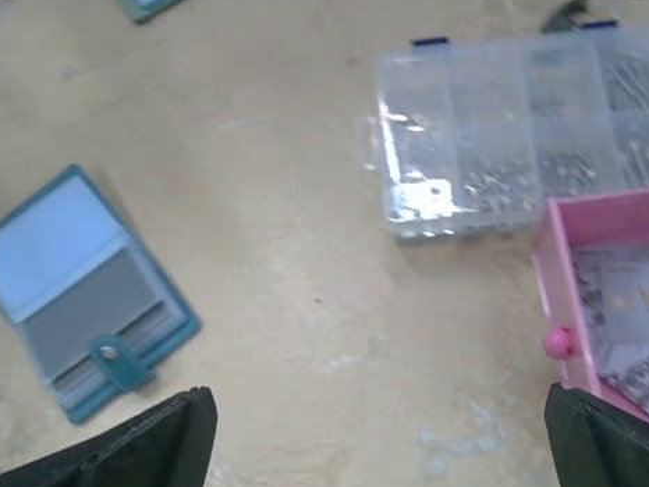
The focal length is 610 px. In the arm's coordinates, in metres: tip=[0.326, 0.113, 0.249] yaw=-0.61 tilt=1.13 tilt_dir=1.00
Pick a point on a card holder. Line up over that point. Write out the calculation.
Card holder: at (94, 306)
Where the gripper would land: (411, 477)
Error right in the image ≈ -0.210 m
Error up in the image ≈ 0.108 m
Image right, in the arm's axes = (cos(yaw), sin(yaw)) = (cos(-0.61), sin(-0.61)) = (0.820, -0.573)
Image up, in the arm's axes = (-sin(yaw), cos(yaw)) = (0.573, 0.820)
Move = error right × image right + error up × image up = -0.210 × (0.820, -0.573) + 0.108 × (0.573, 0.820) = (-0.110, 0.209) m
New position = tip + move = (0.326, 0.113) + (-0.110, 0.209) = (0.216, 0.322) m
Length of the move = √((-0.110)² + 0.209²) = 0.236 m
Lined up to begin with (within 0.02 m)? 0.236 ≥ 0.02, so no
